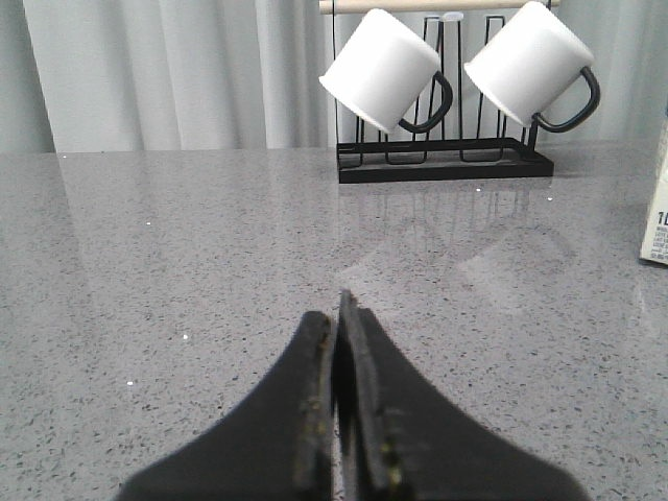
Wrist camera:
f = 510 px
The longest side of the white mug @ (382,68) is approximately 0.123 meters.
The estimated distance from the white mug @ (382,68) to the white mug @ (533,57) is 0.139 meters.
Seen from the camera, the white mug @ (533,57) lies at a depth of 0.477 meters.
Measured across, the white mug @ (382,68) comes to 0.088 meters.
